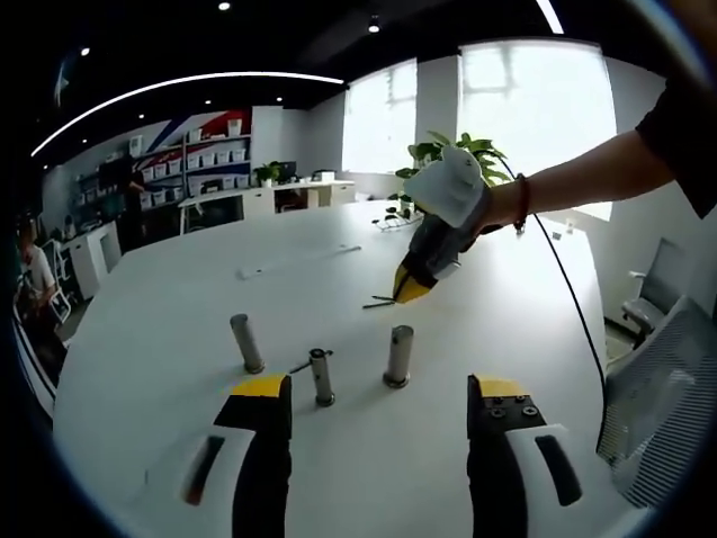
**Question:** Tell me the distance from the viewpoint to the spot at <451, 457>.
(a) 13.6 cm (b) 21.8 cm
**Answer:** a

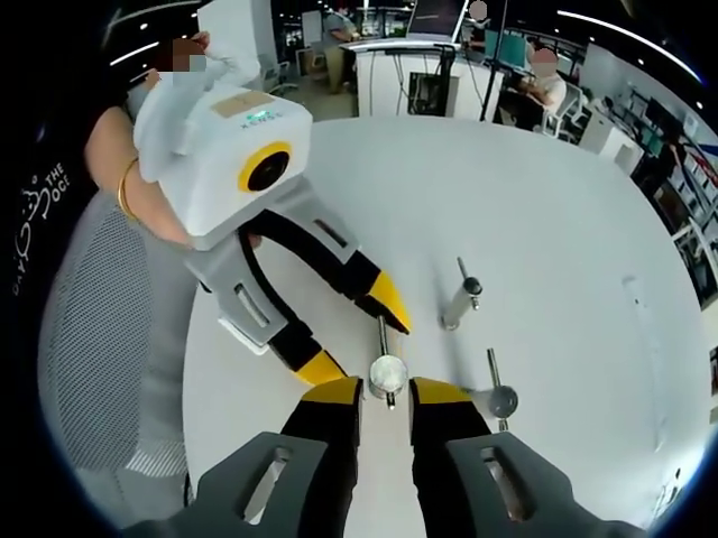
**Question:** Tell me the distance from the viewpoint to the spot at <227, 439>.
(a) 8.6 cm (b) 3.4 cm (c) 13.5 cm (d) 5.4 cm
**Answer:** c

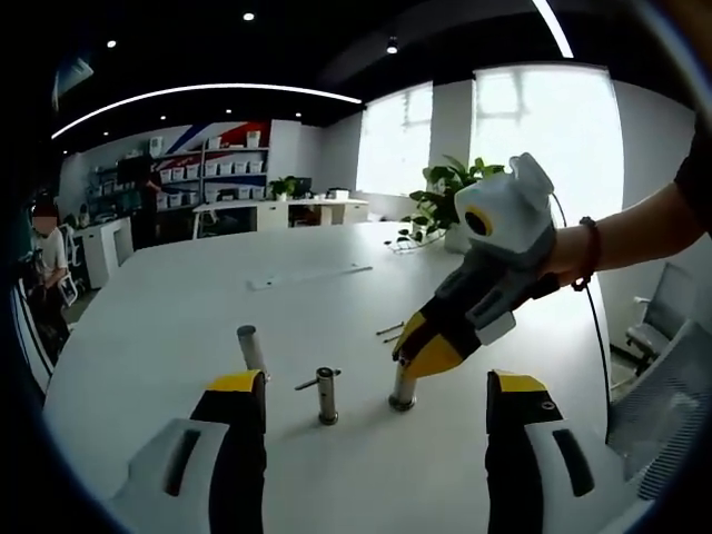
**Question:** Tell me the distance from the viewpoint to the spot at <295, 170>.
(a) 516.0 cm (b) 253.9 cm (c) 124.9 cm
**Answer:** a

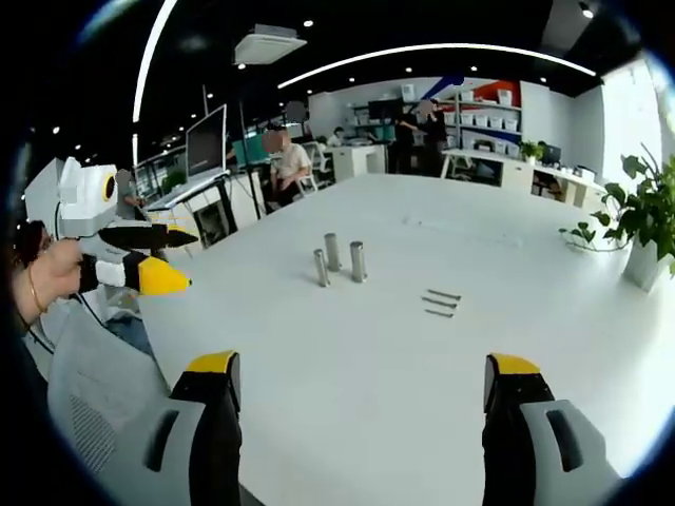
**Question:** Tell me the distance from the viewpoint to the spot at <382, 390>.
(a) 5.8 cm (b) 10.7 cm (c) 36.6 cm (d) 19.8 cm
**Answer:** d

